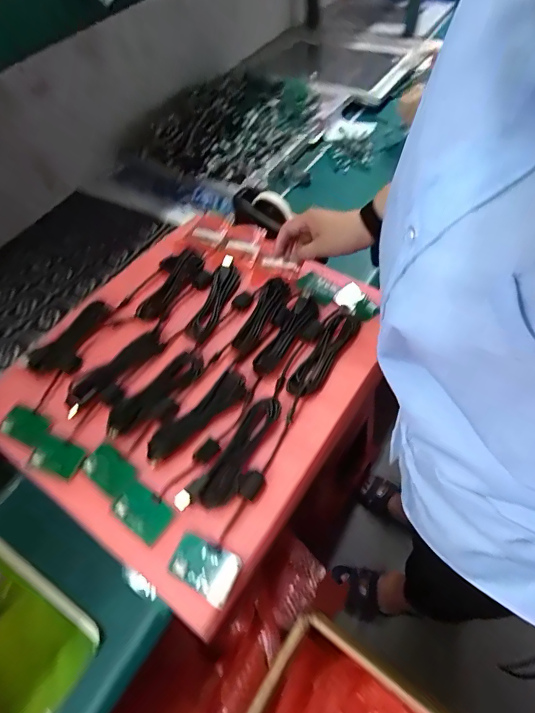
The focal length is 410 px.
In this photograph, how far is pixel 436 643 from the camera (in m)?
1.026

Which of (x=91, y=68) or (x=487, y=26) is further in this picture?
(x=91, y=68)

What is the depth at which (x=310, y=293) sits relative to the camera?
601 mm

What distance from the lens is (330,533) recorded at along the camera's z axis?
3.802ft

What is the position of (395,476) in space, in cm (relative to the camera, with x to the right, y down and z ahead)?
(38.7, 36.1, 122.4)

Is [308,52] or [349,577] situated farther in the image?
[308,52]

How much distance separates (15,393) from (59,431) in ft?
0.334

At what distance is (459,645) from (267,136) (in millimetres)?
1351

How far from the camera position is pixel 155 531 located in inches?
17.72

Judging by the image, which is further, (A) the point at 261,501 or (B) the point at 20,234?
(B) the point at 20,234

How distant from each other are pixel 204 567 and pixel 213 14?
5.165ft

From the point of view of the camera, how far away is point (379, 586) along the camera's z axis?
1062mm

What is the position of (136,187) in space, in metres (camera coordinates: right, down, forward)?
(-0.323, -0.416, 1.001)

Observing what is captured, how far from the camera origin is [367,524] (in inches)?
46.37

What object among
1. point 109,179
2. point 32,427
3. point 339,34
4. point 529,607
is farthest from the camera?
point 339,34

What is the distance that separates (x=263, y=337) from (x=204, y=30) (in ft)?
4.115

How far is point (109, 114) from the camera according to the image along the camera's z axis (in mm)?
1065

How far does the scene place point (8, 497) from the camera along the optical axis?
57.2 cm

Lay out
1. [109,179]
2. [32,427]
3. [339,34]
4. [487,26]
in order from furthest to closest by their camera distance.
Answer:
[339,34], [109,179], [32,427], [487,26]

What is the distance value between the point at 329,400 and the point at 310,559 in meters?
0.438

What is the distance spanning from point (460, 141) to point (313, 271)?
0.426 meters

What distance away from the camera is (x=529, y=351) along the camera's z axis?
0.163 meters

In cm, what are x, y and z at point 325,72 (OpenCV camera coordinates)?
(23.3, -114.6, 163.4)
